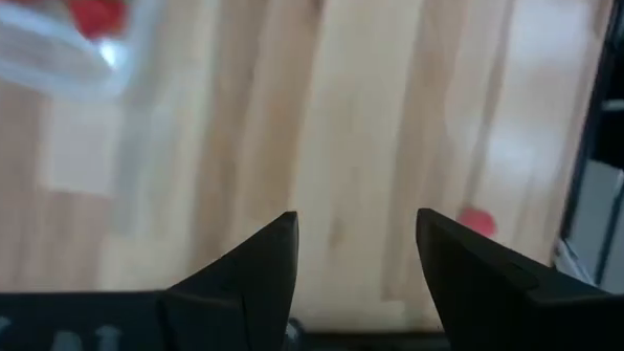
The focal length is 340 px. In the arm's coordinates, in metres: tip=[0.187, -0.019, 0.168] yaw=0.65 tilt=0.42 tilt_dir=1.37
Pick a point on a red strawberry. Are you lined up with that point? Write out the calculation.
Red strawberry: pixel (98, 8)
Going straight down, the gripper lands at: (268, 173)
Error right in the image ≈ -0.112 m
Error up in the image ≈ 0.113 m
Image right, in the arm's axes = (cos(yaw), sin(yaw)) = (cos(0.65), sin(0.65)) = (0.796, 0.605)
Image up, in the arm's axes = (-sin(yaw), cos(yaw)) = (-0.605, 0.796)
Move = error right · image right + error up · image up = -0.112 · (0.796, 0.605) + 0.113 · (-0.605, 0.796) = (-0.158, 0.022) m
New position = tip + move = (0.187, -0.019) + (-0.158, 0.022) = (0.029, 0.003) m
Length of the move = √((-0.158)² + 0.022²) = 0.160 m
Lined up (within 0.02 m)? 0.160 ≥ 0.02, so no
